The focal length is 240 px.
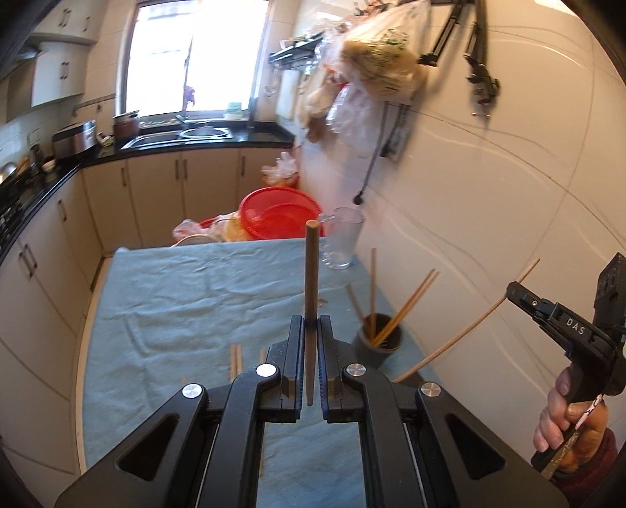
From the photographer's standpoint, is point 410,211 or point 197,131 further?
point 197,131

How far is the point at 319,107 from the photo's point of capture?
0.852m

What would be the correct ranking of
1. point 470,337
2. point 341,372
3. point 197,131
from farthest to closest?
point 197,131, point 470,337, point 341,372

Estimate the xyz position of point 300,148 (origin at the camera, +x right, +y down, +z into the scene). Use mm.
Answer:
(-60, -665, 1311)

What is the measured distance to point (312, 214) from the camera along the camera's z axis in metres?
1.043

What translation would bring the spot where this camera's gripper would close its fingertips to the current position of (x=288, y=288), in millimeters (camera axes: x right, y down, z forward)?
(-52, 30, 434)

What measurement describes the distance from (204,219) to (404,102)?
1.421 meters

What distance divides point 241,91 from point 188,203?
1.028 m

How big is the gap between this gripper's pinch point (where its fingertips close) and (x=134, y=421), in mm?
385

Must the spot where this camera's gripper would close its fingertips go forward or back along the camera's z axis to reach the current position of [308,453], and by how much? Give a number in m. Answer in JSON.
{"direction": "forward", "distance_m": 0.157}

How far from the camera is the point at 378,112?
2.092ft

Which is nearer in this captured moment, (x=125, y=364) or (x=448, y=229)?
(x=125, y=364)

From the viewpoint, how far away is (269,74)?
140.5 centimetres

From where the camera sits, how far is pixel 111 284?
0.436 m

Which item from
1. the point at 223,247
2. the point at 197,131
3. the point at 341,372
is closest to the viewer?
the point at 341,372

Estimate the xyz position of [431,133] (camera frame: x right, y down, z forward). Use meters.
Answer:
(0.316, -0.335, 0.507)

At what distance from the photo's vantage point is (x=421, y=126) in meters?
0.532

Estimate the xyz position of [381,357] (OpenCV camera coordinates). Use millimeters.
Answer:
(122, 166, 379)

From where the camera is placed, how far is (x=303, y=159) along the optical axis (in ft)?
4.287

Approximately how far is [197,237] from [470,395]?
109.3cm

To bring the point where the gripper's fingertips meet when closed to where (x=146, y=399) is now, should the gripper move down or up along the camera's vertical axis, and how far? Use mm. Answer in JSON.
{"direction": "down", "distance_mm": 199}

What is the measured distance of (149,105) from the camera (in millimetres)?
1307

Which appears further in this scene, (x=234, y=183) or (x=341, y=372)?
(x=234, y=183)

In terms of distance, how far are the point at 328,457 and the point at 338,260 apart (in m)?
0.479

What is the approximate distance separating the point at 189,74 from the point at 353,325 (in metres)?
2.055

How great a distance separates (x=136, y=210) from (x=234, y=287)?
1.294 m

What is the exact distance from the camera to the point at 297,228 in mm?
1056
